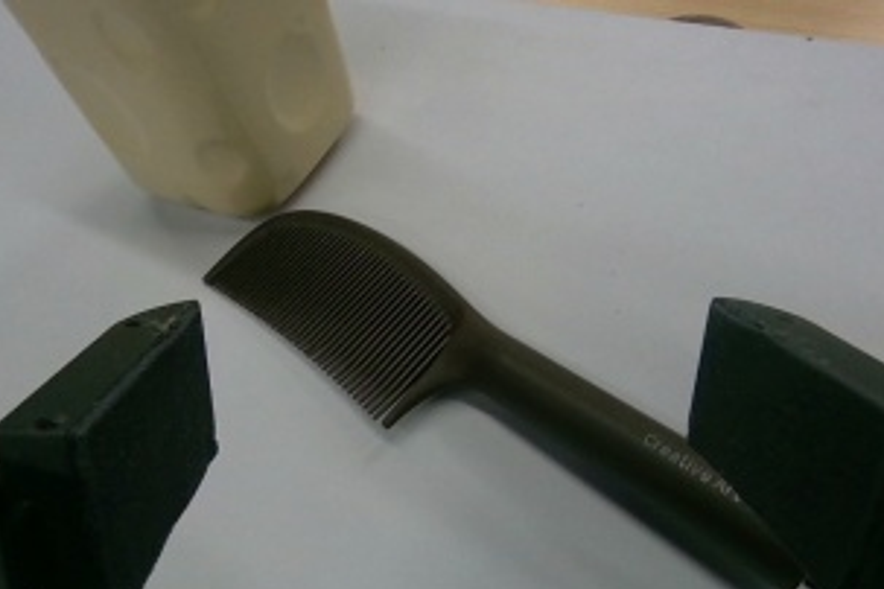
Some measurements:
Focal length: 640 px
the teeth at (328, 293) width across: 4.1 centimeters.
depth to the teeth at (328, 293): 21.8 centimeters.
